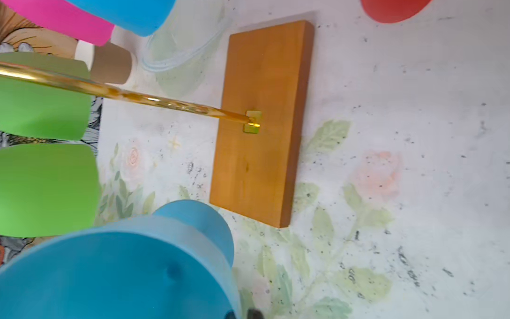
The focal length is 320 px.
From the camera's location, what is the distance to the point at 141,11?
8.19 inches

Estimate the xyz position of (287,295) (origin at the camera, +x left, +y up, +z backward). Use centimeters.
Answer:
(-3.5, -14.1, -35.6)

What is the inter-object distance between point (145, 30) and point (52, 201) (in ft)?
0.52

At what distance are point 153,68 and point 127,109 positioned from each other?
0.12 metres

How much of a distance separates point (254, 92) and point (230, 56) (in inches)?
2.63

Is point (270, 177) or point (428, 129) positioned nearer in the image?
point (428, 129)

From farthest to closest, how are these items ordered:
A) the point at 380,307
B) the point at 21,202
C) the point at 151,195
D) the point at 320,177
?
1. the point at 151,195
2. the point at 320,177
3. the point at 380,307
4. the point at 21,202

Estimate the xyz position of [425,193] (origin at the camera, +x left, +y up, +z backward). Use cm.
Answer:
(-14.2, -2.6, -27.1)

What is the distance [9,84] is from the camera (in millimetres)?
270

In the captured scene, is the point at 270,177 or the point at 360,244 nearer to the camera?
the point at 360,244

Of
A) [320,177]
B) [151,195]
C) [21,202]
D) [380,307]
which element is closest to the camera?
[21,202]

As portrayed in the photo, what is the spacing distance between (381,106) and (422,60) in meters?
0.05

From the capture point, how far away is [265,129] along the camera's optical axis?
362mm

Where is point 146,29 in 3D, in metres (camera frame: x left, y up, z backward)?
(0.081, 0.090, -0.227)

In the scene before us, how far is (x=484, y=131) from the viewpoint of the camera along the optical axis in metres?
0.25

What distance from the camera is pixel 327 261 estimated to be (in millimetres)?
327

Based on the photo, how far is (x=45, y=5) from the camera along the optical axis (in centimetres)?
24.9

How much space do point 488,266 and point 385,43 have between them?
0.19m

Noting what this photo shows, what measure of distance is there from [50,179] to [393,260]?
30.5 cm

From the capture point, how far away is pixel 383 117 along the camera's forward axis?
0.971 ft

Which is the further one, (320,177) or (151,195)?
(151,195)

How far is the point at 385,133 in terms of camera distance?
29.5 centimetres

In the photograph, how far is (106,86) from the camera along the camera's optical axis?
22.7cm
